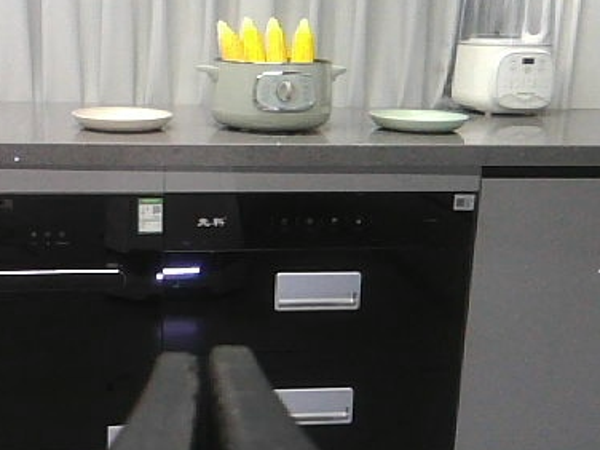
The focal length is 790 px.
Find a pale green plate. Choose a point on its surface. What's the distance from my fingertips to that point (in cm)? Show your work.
Where the fingertips would meet: pixel (206, 399), depth: about 12.0 cm
Pale green plate: pixel (422, 120), depth: about 156.6 cm
Ahead = object depth - fingertip depth = 156.6 - 12.0 = 144.6 cm
Right of the fingertips: about 42.8 cm
Down from the fingertips: about -19.1 cm
Distance = sqrt(ahead^2 + right^2 + down^2) = sqrt(144.6^2 + 42.8^2 + (-19.1)^2) = 152.0 cm
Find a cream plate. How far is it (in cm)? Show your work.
Position in the image: (120, 118)
Opposite edges: (75, 119), (169, 119)
Apparent size = 169 - 75 = 94 px
Actual size: about 17.9 cm
Distance from the camera = focal length * actual size / apparent size = 790 * 17.9 / 94 = 150.4 cm
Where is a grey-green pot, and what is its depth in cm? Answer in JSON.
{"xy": [270, 94], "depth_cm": 147.4}
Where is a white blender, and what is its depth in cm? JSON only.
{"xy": [505, 37], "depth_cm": 192.2}
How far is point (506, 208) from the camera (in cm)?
149.0
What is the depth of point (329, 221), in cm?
145.7
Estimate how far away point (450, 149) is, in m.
1.443
